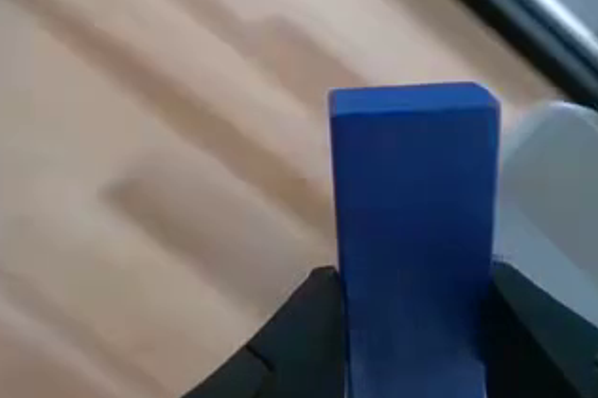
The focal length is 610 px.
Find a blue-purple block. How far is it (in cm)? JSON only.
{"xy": [415, 131], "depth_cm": 8.7}
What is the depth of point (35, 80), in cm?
24.7
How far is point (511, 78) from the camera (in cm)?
32.3
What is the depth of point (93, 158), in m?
0.250
